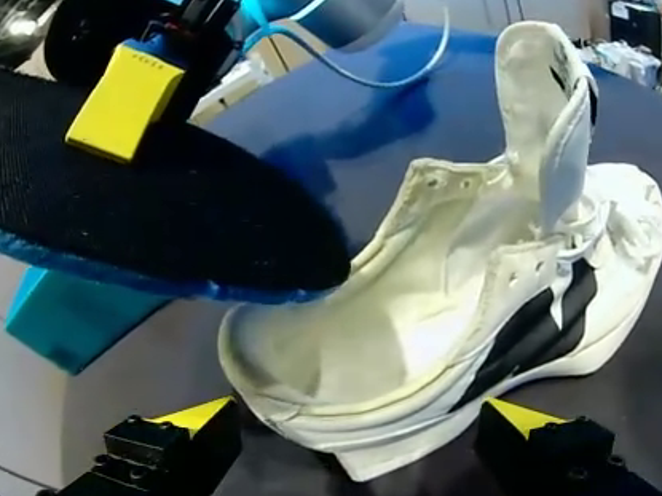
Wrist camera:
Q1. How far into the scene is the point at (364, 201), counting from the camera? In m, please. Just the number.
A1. 0.332

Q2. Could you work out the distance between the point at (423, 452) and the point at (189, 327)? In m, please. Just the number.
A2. 0.261

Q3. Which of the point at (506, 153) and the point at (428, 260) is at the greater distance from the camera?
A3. point at (428, 260)

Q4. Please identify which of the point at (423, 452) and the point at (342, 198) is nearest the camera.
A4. point at (423, 452)

